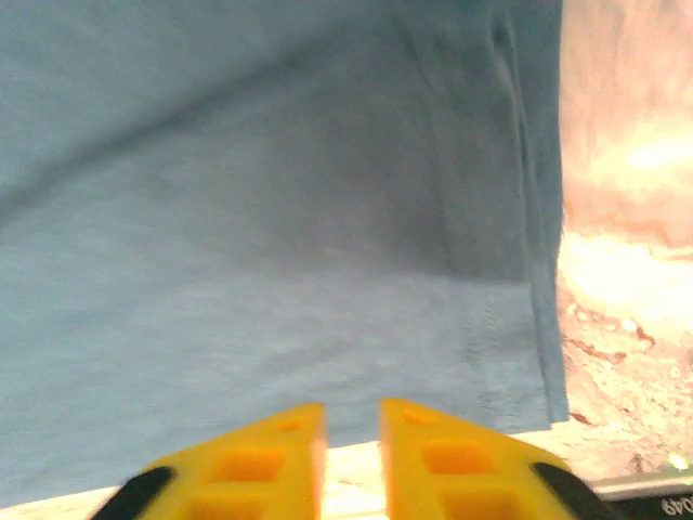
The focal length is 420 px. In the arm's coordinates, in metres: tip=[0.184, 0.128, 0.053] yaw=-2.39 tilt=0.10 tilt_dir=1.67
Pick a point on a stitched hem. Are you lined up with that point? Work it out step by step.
Stitched hem: at (541, 325)
Spot straight below the gripper: (358, 308)
Error right in the image ≈ 0.058 m
Error up in the image ≈ -0.007 m
Image right, in the arm's axes = (cos(yaw), sin(yaw)) = (cos(-2.39), sin(-2.39)) = (-0.731, -0.683)
Image up, in the arm's axes = (-sin(yaw), cos(yaw)) = (0.683, -0.731)
Move = error right × image right + error up × image up = 0.058 × (-0.731, -0.683) + (-0.007) × (0.683, -0.731) = (-0.047, -0.034) m
Goal = tip + move = (0.184, 0.128) + (-0.047, -0.034) = (0.137, 0.094) m
Length of the move = √((-0.047)² + (-0.034)²) = 0.058 m
Lined up (within 0.02 m)? 0.058 ≥ 0.02, so no
